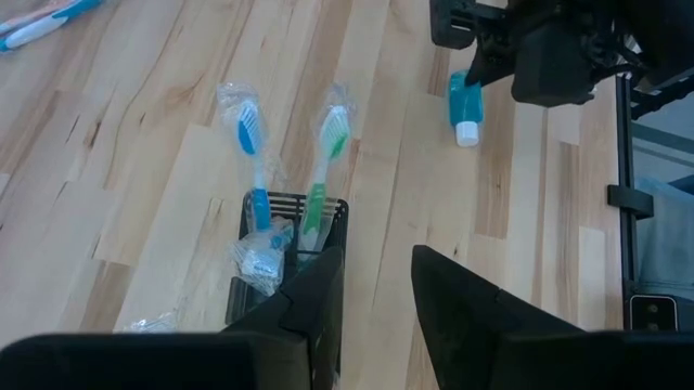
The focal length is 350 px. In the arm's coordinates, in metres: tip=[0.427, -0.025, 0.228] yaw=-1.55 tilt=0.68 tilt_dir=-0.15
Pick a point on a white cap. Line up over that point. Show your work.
White cap: pixel (466, 128)
Spot straight below the gripper: (326, 296)
Error right in the image ≈ 0.144 m
Error up in the image ≈ 0.171 m
Image right, in the arm's axes = (cos(yaw), sin(yaw)) = (cos(-1.55), sin(-1.55)) = (0.021, -1.000)
Image up, in the arm's axes = (-sin(yaw), cos(yaw)) = (1.000, 0.021)
Move = error right · image right + error up · image up = 0.144 · (0.021, -1.000) + 0.171 · (1.000, 0.021) = (0.174, -0.140) m
New position = tip + move = (0.427, -0.025) + (0.174, -0.140) = (0.601, -0.165) m
Distance to move = √(0.174² + (-0.140)²) = 0.223 m
Lined up to begin with (within 0.02 m)? 0.223 ≥ 0.02, so no
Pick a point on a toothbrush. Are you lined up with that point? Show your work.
Toothbrush: pixel (252, 137)
Spot straight below the gripper: (326, 296)
Error right in the image ≈ -0.053 m
Error up in the image ≈ 0.075 m
Image right, in the arm's axes = (cos(yaw), sin(yaw)) = (cos(-1.55), sin(-1.55)) = (0.021, -1.000)
Image up, in the arm's axes = (-sin(yaw), cos(yaw)) = (1.000, 0.021)
Move = error right · image right + error up · image up = -0.053 · (0.021, -1.000) + 0.075 · (1.000, 0.021) = (0.074, 0.055) m
New position = tip + move = (0.427, -0.025) + (0.074, 0.055) = (0.501, 0.030) m
Distance to move = √(0.074² + 0.055²) = 0.092 m
Lined up (within 0.02 m)? 0.092 ≥ 0.02, so no
